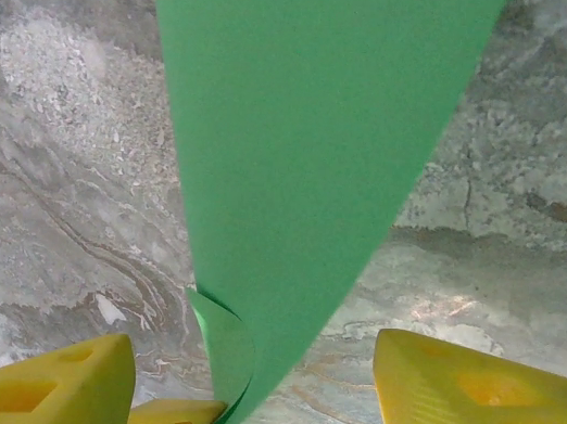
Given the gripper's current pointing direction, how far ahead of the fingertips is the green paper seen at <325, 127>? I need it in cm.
2.7
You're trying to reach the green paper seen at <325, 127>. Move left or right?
right
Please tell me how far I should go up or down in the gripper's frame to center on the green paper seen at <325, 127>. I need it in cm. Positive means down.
-4.3
